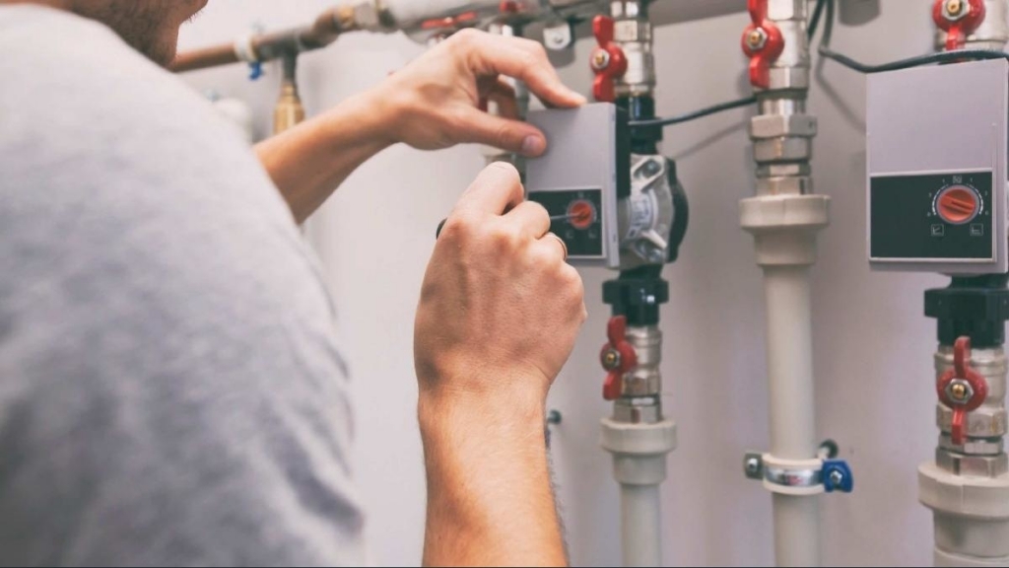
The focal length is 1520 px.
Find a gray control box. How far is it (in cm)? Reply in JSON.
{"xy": [582, 177], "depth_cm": 96.4}
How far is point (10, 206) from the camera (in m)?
0.639
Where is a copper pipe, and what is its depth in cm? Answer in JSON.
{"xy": [276, 42], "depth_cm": 128.2}
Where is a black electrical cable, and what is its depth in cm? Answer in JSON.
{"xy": [695, 113], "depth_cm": 108.1}
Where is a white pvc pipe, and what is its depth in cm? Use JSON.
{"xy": [792, 407], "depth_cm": 104.9}
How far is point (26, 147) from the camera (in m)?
0.640
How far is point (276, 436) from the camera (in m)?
0.642
